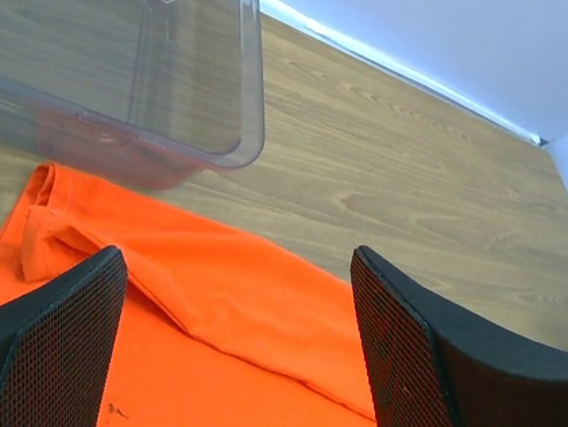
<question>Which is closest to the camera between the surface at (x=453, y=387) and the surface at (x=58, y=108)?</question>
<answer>The surface at (x=453, y=387)</answer>
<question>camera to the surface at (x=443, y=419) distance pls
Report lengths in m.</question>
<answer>About 0.079 m</answer>
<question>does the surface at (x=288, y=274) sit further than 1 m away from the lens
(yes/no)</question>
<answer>No</answer>
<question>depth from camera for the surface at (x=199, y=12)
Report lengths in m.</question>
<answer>About 0.530 m</answer>
